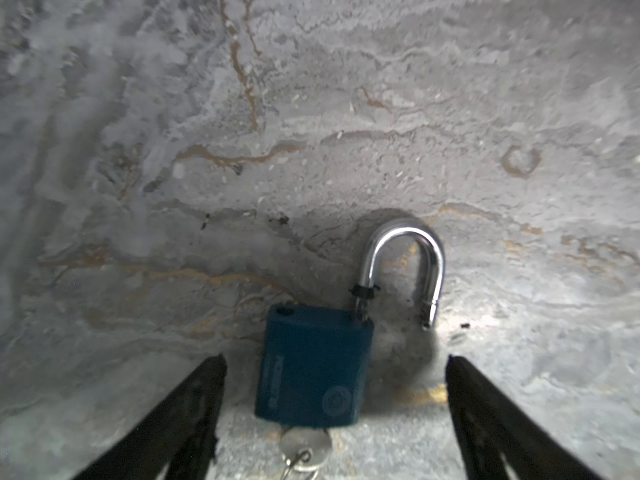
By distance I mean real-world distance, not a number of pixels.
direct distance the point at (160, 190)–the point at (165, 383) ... 6.9 cm.
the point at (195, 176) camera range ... 9.9 cm.
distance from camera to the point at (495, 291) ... 10.0 cm.
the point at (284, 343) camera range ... 9.2 cm.
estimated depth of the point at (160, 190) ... 10.0 cm.
